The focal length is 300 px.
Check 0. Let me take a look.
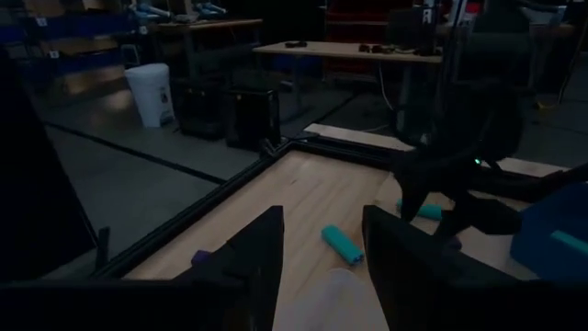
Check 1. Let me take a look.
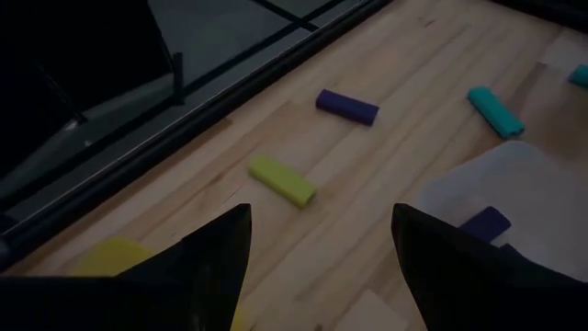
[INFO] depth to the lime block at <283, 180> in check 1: 1.0 feet.
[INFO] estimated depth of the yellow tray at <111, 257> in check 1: 0.7 feet.
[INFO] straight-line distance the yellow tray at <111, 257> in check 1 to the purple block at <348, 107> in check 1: 0.9 feet.
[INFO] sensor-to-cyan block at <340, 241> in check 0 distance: 1.5 feet.
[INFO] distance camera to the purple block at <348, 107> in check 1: 1.2 feet.
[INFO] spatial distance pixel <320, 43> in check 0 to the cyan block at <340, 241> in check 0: 10.3 feet.
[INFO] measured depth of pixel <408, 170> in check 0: 1.1 feet.
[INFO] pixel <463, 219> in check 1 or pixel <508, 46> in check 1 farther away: Pixel <508, 46> in check 1.
